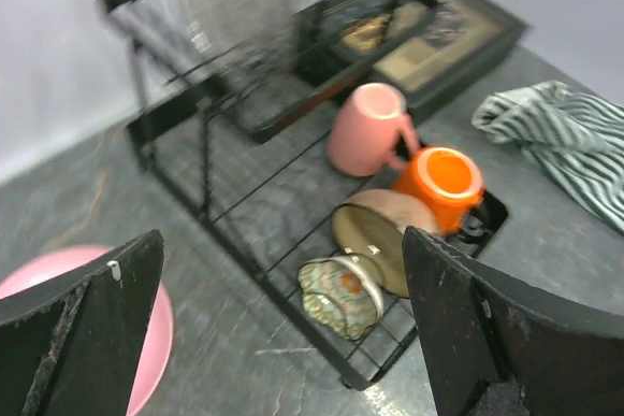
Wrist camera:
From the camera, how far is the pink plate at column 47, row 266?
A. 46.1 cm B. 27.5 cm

A

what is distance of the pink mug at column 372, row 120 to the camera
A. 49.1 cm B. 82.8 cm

A

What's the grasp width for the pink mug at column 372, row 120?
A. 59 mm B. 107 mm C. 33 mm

B

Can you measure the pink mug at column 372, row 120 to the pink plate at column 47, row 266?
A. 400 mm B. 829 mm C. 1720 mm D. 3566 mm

A

